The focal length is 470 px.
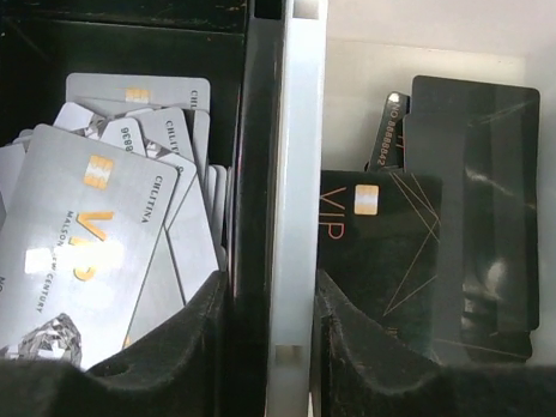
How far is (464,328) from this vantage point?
0.590 feet

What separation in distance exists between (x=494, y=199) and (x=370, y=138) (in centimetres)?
5.5

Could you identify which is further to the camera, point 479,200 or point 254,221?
point 479,200

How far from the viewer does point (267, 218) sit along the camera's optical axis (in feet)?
0.39

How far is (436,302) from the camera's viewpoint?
0.18 metres

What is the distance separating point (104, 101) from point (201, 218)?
59mm

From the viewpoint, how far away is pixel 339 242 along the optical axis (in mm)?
177

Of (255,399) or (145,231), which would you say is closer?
(255,399)

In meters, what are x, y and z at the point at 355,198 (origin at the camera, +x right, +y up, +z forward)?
(0.029, 0.004, 0.180)

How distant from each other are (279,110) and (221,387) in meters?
0.07

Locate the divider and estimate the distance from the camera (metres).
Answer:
(284, 176), 0.119 metres

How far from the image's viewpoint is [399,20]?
0.602 ft

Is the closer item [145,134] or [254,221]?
[254,221]

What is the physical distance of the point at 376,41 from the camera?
0.19 meters

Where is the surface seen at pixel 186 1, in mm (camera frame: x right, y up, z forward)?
(-37, 83, 193)

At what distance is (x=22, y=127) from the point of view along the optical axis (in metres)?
0.18

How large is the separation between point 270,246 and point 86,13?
142mm

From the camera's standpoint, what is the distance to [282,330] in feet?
0.38
